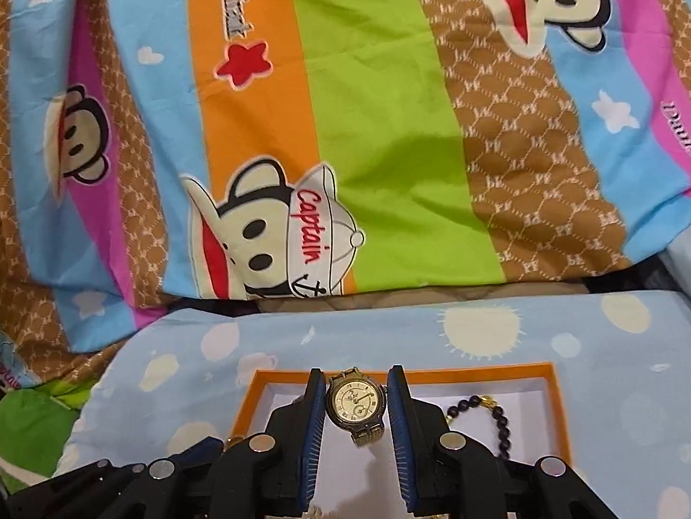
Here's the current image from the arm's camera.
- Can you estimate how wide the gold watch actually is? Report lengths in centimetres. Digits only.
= 2.8
